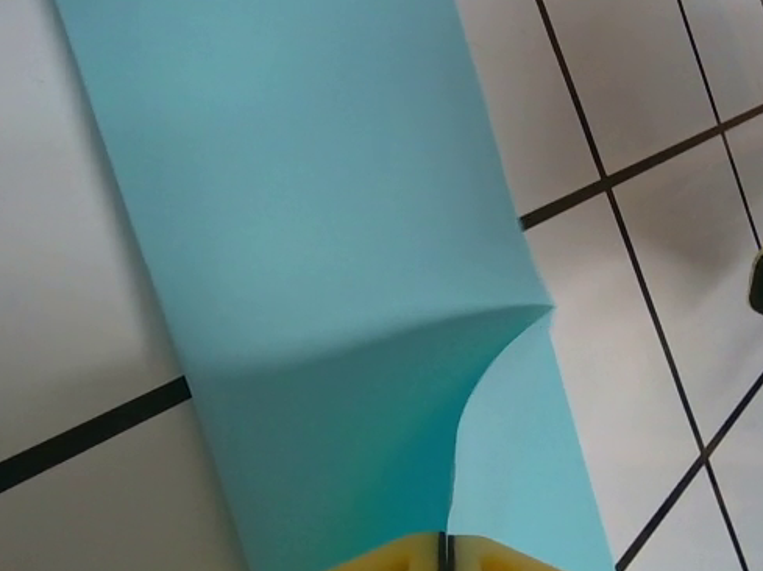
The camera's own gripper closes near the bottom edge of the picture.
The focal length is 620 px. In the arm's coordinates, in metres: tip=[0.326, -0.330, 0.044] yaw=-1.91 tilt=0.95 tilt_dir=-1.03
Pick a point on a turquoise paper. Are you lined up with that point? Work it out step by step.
Turquoise paper: at (289, 111)
Going straight down, the gripper lands at: (326, 547)
Offset right in the image ~ -0.015 m
Offset up in the image ~ 0.087 m
Image right, in the arm's axes = (cos(yaw), sin(yaw)) = (cos(-1.91), sin(-1.91)) = (-0.333, -0.943)
Image up, in the arm's axes = (-sin(yaw), cos(yaw)) = (0.943, -0.333)
Move = offset right * image right + offset up * image up = -0.015 * (-0.333, -0.943) + 0.087 * (0.943, -0.333) = (0.087, -0.015) m
Goal = tip + move = (0.326, -0.330) + (0.087, -0.015) = (0.413, -0.345) m
Distance to move = sqrt(0.087**2 + (-0.015)**2) = 0.088 m
Lined up (within 0.02 m)? 0.088 >= 0.02, so no
